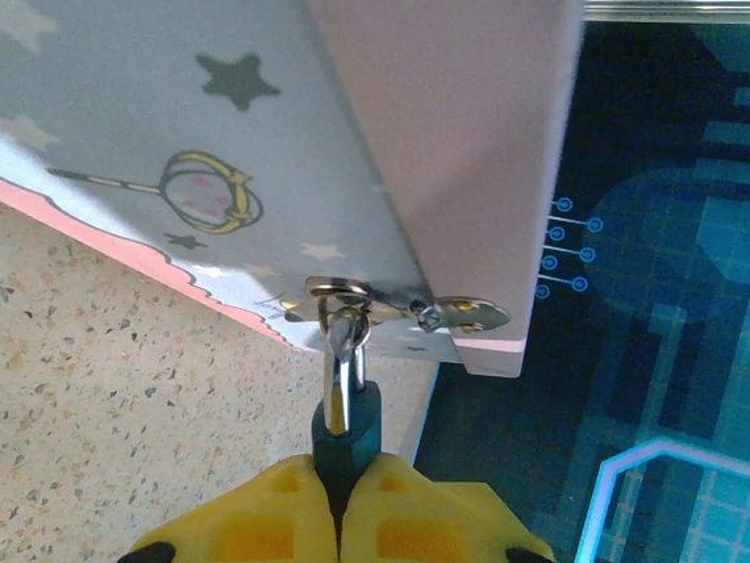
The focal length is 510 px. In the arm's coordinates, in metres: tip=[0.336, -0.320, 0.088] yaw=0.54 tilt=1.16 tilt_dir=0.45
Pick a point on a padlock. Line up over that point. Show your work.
Padlock: at (350, 429)
Spot straight below the gripper: (48, 378)
Offset right in the picture ≈ 0.000 m
Offset up in the picture ≈ 0.016 m, after correcting for the viewing angle (in raw pixels, the point is below the landing spot)
Picture right, in the arm's axes = (cos(yaw), sin(yaw)) = (cos(0.54), sin(0.54)) = (0.858, 0.514)
Picture up, in the arm's axes = (-sin(yaw), cos(yaw)) = (-0.514, 0.858)
Move = offset right × picture right + offset up × picture up = 0.000 × (0.858, 0.514) + 0.016 × (-0.514, 0.858) = (-0.008, 0.014) m
Goal = tip + move = (0.336, -0.320) + (-0.008, 0.014) = (0.328, -0.306) m
Distance to move = √((-0.008)² + 0.014²) = 0.016 m
Lined up before the move (within 0.02 m)? 0.016 < 0.02, so yes
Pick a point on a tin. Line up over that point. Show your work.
Tin: at (148, 129)
Spot straight below the gripper: (48, 378)
Offset right in the picture ≈ -0.011 m, after correcting for the viewing angle (in raw pixels, the point is right of the landing spot)
Offset up in the picture ≈ 0.065 m
Picture right, in the arm's axes = (cos(yaw), sin(yaw)) = (cos(0.54), sin(0.54)) = (0.858, 0.514)
Picture up, in the arm's axes = (-sin(yaw), cos(yaw)) = (-0.514, 0.858)
Move = offset right × picture right + offset up × picture up = -0.011 × (0.858, 0.514) + 0.065 × (-0.514, 0.858) = (-0.043, 0.050) m
Goal = tip + move = (0.336, -0.320) + (-0.043, 0.050) = (0.293, -0.270) m
Distance to move = √((-0.043)² + 0.050²) = 0.066 m
Lined up before the move (within 0.02 m)? 0.066 ≥ 0.02, so no
